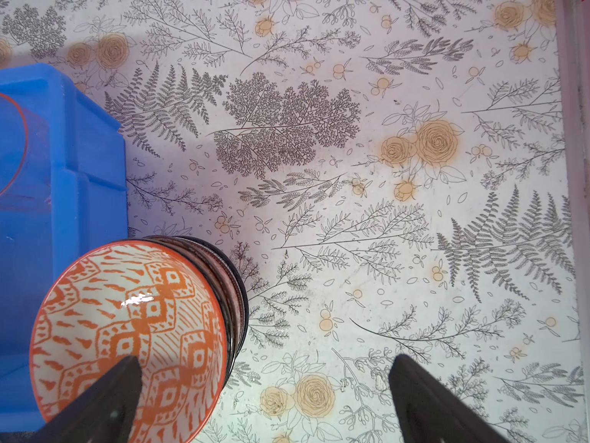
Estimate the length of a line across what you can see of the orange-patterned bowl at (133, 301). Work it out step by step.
Actual size ≈ 11.8 cm
Edges: (43, 302), (221, 389)
Apparent size = √((221 − 43)² + (389 − 302)²) = 198 px
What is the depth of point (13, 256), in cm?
28.4
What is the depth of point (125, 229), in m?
0.276
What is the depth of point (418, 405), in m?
0.078
